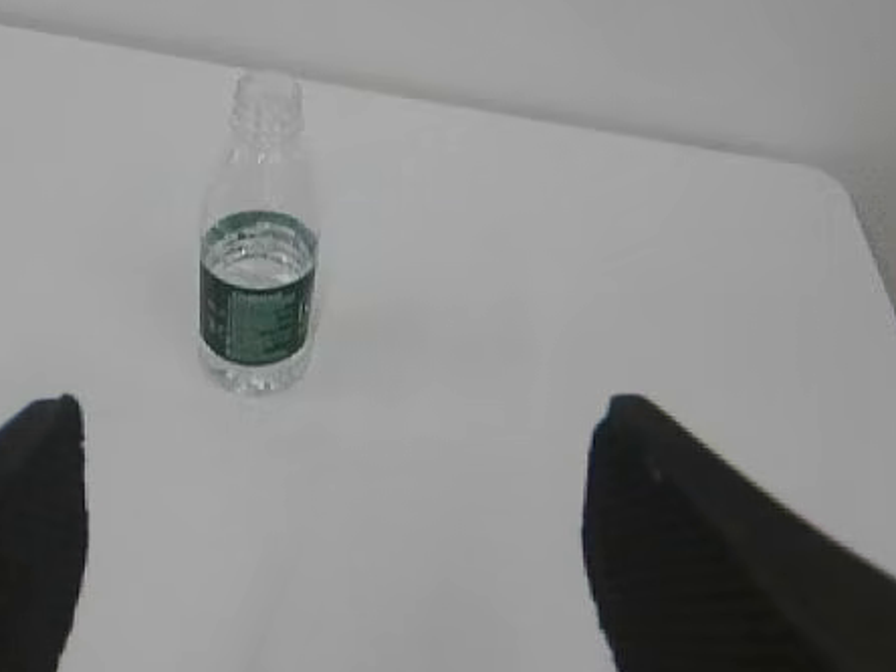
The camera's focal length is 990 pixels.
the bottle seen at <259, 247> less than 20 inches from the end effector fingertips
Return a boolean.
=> true
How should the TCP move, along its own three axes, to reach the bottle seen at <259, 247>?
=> left by 1.1 inches, down by 5.0 inches, forward by 12.4 inches
